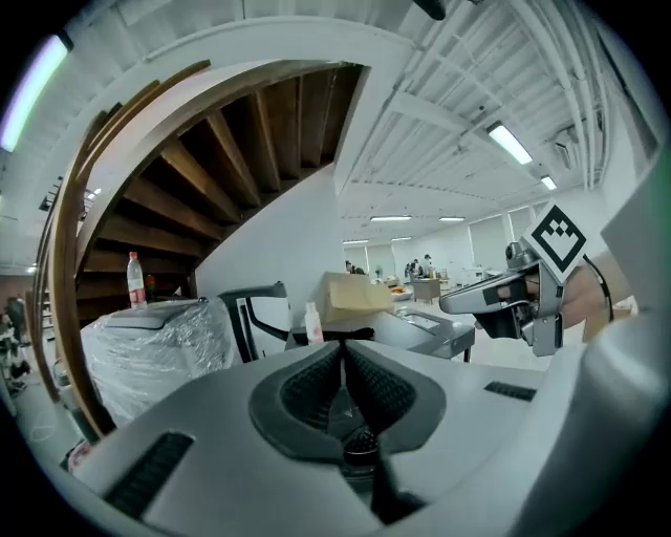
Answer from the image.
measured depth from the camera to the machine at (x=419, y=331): 0.6 m
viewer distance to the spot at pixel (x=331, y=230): 1.9 m
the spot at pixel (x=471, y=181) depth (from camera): 2.4 m
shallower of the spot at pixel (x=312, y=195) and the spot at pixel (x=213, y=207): The spot at pixel (x=213, y=207)
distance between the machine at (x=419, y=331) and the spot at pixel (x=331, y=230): 1.5 m
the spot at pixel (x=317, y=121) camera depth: 1.0 m
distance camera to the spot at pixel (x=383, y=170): 2.2 m
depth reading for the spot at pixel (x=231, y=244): 1.5 m
